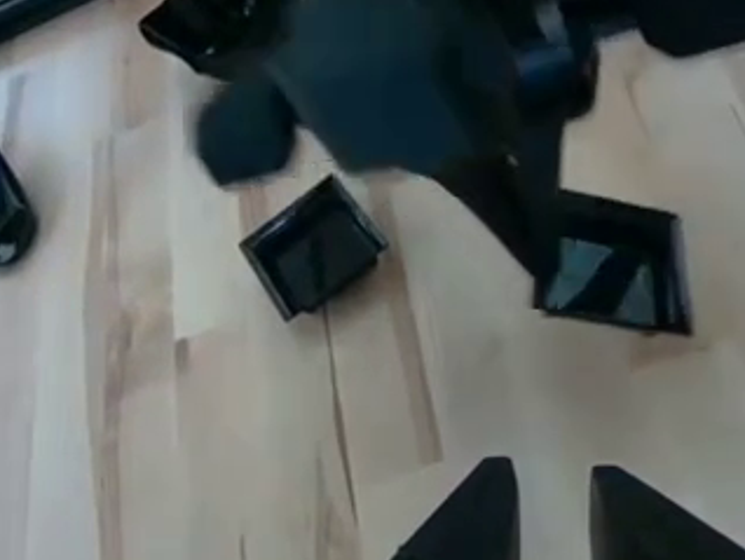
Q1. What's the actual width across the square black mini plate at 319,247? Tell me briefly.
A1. Just about 5.9 cm.

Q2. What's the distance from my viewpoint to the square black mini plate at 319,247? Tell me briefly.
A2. Looks like 38.2 cm.

